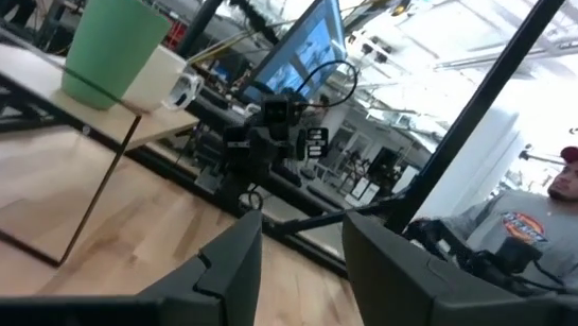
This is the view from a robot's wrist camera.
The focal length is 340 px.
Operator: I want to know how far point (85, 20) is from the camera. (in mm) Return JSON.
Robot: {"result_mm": 343}
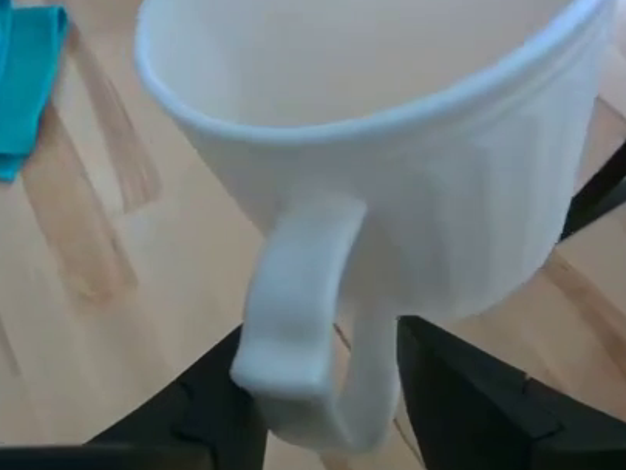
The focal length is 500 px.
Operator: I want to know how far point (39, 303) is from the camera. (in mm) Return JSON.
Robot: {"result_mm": 313}
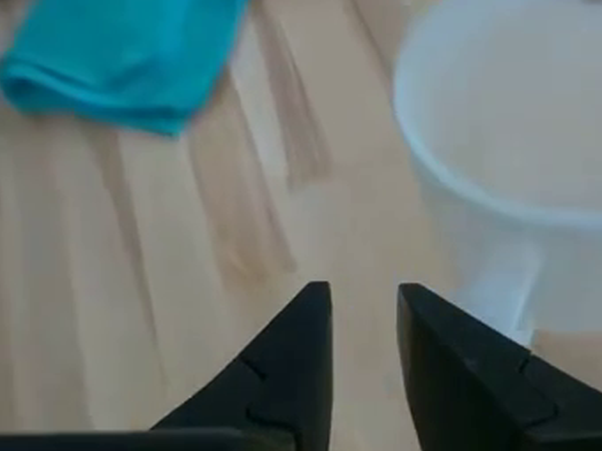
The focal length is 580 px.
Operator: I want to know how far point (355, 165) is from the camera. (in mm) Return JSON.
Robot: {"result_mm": 356}
